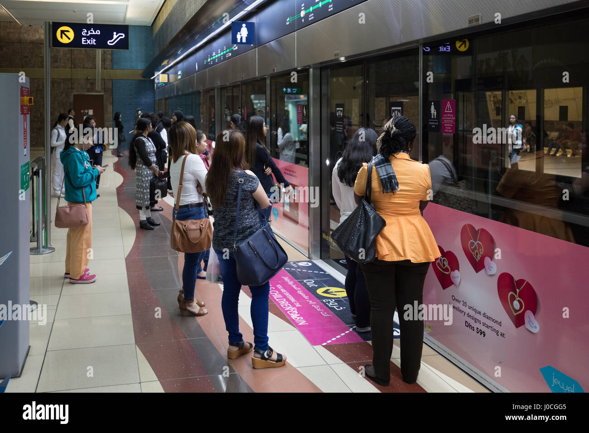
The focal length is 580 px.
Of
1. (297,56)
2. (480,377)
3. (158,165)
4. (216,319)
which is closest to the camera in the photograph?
(480,377)

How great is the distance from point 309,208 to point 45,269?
113 inches

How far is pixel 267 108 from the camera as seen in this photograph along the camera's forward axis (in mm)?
8094

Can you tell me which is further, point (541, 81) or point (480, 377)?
point (480, 377)

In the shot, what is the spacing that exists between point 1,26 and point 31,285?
20.1m

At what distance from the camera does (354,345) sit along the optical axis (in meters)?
3.98

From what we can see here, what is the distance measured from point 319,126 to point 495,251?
3.46 metres

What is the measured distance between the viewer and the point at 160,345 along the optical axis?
3.96 meters

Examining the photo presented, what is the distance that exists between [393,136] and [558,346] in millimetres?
1341

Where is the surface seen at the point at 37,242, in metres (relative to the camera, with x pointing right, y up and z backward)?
(-2.98, -0.30, -6.70)

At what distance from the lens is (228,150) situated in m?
3.42

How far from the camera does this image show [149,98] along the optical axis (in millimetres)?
25547

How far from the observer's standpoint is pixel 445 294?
12.5 ft

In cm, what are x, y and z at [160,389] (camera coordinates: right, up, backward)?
(-76, -98, -326)

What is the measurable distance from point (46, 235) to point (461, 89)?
5265mm

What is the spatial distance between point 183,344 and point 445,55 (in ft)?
8.53

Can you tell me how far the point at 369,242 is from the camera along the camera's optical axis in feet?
10.1

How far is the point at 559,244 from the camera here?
2.73 metres

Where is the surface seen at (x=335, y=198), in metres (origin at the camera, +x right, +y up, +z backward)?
(0.29, 0.13, -4.19)

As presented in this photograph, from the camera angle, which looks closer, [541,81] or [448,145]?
[541,81]

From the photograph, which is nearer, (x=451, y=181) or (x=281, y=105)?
(x=451, y=181)

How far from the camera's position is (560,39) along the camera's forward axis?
2738 mm

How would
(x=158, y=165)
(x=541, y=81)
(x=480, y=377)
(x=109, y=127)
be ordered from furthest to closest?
(x=109, y=127) → (x=158, y=165) → (x=480, y=377) → (x=541, y=81)
